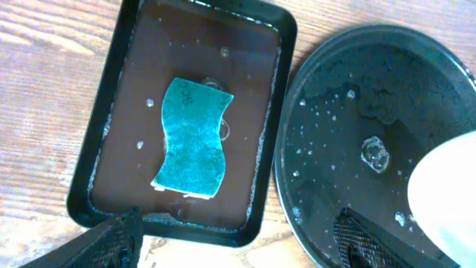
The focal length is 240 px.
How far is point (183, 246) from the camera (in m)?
0.27
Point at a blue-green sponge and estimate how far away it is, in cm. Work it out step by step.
Location: (192, 141)
Opposite edges: (186, 194), (201, 84)
Size in the image = √((201 − 186)² + (194 − 84)²) = 111 px
Real size ≈ 11.7 cm
Distance from the camera = focal length × real size / size in the image = 240 × 11.7 / 111 = 25.3 cm
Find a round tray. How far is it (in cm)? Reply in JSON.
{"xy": [349, 119], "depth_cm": 32.3}
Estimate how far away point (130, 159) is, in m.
0.26
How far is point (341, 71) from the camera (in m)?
0.32
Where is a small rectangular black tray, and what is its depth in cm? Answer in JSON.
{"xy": [93, 164], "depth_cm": 24.7}
